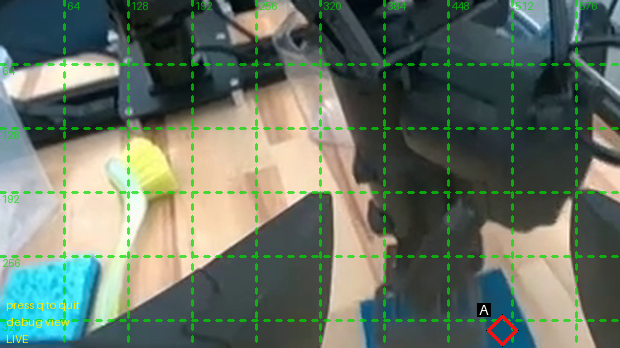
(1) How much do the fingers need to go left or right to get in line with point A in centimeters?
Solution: right 5.5 cm
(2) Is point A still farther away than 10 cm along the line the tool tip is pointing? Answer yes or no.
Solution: yes
